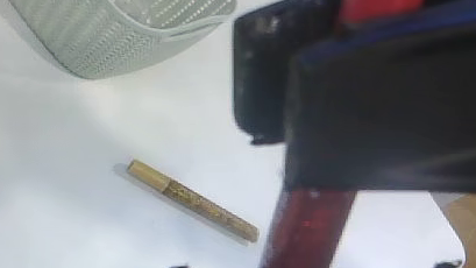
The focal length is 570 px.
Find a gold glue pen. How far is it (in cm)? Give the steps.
Location: (178, 192)
Endpoints: (129, 164), (257, 237)
Span in the image = √((257 − 129)² + (237 − 164)²) = 147 px
Actual span ≈ 12.6 cm
Distance from the camera = focal length × actual span / span in the image = 570 × 12.6 / 147 = 48.9 cm
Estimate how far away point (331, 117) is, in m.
0.08
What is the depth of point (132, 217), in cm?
42.6
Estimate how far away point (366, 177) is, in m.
0.09
